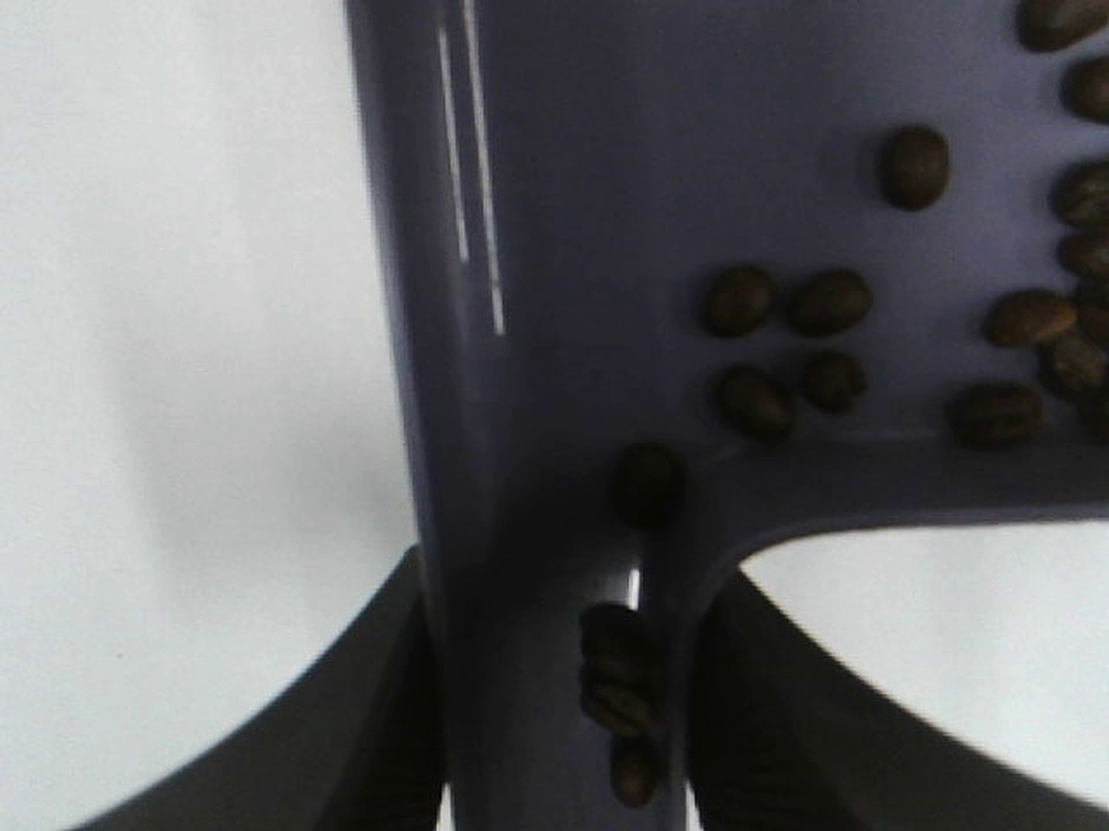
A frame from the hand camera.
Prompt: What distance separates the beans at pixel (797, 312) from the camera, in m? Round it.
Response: 0.12

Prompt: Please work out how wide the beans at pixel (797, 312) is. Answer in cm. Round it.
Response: 1

